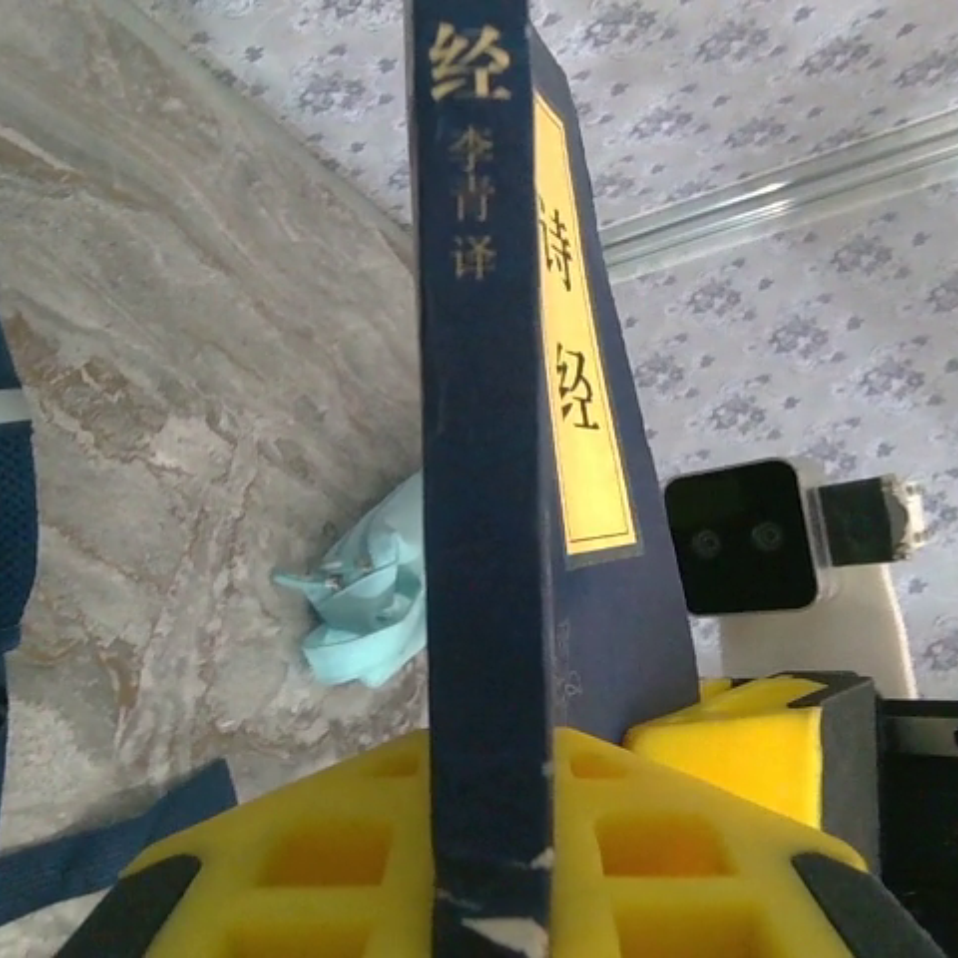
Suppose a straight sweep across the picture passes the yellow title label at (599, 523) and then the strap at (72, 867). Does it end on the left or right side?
Left.
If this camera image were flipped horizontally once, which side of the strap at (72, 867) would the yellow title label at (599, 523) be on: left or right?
Left.
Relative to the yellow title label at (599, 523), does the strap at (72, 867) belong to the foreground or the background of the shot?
The background.
